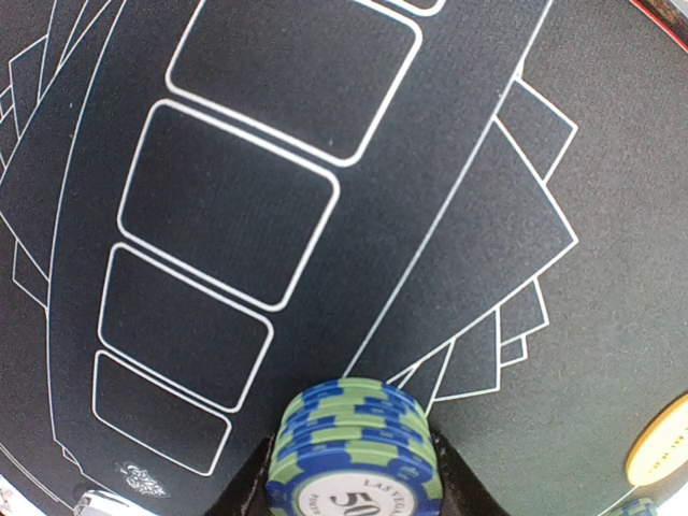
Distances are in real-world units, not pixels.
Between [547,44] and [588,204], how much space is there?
1.44 inches

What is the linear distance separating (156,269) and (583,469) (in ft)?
0.491

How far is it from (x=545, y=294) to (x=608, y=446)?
7.5 cm

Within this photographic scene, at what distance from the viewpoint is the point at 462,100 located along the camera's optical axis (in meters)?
0.064

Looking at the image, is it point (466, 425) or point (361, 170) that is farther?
point (466, 425)

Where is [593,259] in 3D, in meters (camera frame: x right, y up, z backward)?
(0.058, 0.001, -0.073)

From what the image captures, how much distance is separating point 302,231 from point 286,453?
0.047m

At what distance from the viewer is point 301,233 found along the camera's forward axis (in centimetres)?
7.4

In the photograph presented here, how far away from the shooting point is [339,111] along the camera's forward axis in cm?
6.6

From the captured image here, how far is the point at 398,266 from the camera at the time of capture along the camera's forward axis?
0.248 feet

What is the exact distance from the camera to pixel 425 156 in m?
0.068

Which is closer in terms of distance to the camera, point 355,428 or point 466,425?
point 355,428

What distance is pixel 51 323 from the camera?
3.33 inches

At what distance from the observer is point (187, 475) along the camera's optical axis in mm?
102

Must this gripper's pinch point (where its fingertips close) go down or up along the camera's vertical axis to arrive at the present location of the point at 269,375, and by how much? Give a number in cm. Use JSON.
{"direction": "up", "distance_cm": 2.6}

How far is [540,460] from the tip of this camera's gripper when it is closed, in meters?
0.061

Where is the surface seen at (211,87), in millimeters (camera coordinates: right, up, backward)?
(-28, 36, -64)

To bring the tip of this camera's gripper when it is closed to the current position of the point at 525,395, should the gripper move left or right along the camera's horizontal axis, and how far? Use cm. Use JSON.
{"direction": "right", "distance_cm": 4.6}

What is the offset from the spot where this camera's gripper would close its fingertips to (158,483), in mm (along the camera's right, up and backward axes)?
(-72, -28, -12)

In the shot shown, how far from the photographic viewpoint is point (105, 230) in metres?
0.075

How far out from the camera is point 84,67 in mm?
62

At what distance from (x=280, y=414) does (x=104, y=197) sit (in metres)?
0.071

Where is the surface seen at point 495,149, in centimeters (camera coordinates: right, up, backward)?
(2.9, 2.3, -6.7)

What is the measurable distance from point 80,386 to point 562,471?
0.166m
